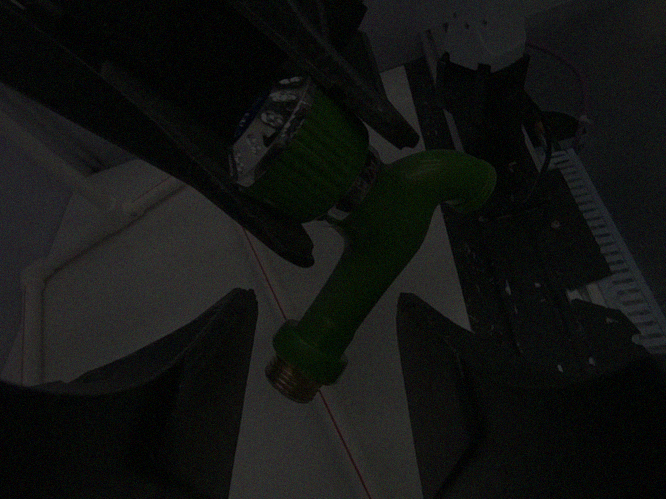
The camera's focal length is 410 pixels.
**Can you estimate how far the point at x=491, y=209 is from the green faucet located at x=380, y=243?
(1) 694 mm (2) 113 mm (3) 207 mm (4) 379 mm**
4

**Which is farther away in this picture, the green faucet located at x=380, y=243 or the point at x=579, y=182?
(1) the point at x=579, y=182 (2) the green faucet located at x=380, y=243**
1

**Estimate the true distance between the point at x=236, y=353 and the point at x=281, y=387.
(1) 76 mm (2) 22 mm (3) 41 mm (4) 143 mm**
2

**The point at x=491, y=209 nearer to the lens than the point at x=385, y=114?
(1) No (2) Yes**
1

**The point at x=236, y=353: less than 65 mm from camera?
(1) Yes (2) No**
2

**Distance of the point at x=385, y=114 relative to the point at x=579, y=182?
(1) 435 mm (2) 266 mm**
1

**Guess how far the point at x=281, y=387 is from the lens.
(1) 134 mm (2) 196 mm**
1

